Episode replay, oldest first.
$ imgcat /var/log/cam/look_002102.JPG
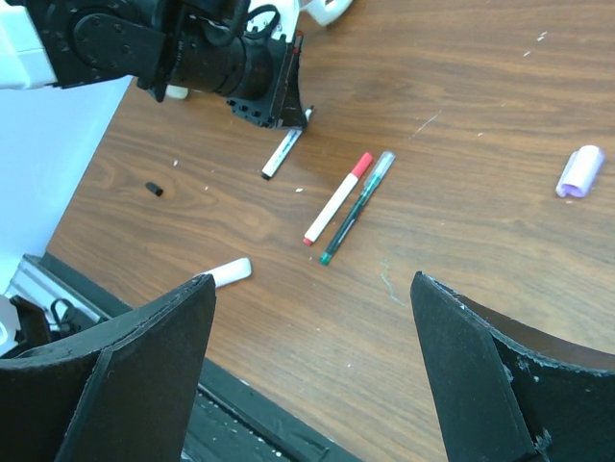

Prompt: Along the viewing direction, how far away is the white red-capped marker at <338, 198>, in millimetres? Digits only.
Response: 425

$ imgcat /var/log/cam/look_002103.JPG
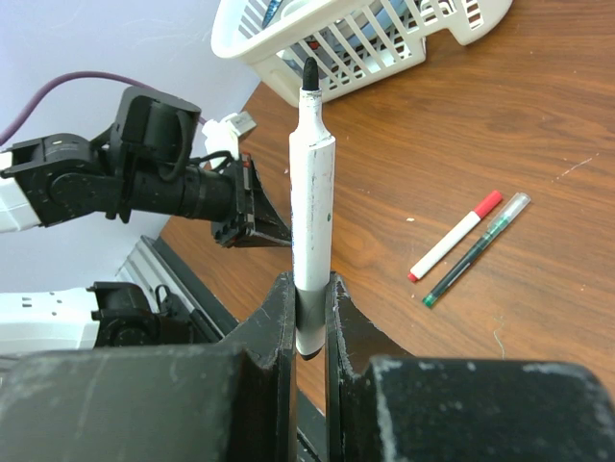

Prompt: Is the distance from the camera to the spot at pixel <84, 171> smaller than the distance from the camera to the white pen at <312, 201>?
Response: No

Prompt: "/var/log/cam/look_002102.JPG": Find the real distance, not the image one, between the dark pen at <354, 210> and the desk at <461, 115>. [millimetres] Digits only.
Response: 150

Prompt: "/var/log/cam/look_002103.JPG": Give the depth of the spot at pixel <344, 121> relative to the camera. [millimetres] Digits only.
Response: 553

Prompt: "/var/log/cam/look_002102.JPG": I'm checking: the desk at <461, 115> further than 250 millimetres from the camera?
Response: Yes

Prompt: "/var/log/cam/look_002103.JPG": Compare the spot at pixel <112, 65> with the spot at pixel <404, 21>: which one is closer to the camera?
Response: spot at pixel <404, 21>

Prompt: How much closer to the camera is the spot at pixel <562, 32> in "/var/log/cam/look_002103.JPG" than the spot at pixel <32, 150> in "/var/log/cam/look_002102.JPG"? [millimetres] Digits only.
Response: 226

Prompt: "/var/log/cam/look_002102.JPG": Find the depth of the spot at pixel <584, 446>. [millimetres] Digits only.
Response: 58

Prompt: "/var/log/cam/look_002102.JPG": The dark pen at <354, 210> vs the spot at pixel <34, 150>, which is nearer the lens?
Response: dark pen at <354, 210>

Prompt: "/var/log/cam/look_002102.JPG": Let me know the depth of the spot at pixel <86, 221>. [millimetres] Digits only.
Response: 636

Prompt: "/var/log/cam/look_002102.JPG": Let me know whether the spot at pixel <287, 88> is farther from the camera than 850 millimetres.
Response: No

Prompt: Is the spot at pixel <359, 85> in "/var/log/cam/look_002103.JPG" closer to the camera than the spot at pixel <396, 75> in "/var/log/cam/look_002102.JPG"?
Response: No

